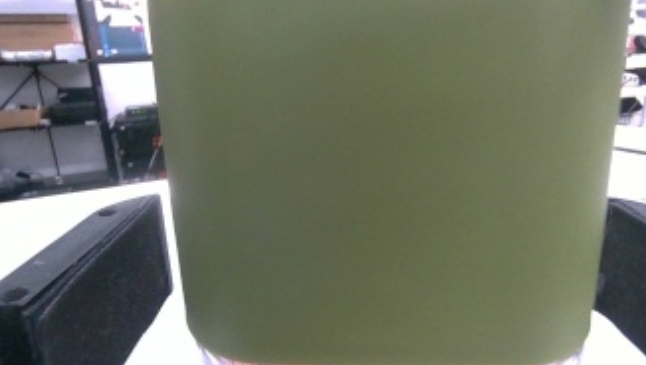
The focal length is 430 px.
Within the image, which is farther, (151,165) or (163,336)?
(151,165)

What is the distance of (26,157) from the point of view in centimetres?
261.7

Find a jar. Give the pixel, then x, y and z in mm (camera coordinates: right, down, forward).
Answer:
(389, 169), at (6, -1, 41)

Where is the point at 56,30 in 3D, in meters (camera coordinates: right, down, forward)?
(-1.492, -0.850, 2.409)

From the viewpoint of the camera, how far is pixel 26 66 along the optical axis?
2532 millimetres

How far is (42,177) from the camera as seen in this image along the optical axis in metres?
2.56

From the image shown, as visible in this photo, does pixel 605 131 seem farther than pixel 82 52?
No

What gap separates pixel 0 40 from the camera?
7.618 feet

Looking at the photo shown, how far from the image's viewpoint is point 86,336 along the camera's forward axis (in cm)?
6.4

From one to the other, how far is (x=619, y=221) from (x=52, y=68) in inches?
122.14

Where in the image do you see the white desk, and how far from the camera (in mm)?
[2, 239], 288 mm

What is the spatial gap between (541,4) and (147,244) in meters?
0.08

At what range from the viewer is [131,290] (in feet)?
0.26

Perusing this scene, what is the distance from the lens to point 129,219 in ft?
0.26

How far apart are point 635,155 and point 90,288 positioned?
52.4cm

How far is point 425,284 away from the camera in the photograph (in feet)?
0.14

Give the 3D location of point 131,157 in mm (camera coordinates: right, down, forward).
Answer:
(-1147, -149, 2596)

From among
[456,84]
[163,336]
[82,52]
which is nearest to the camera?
[456,84]
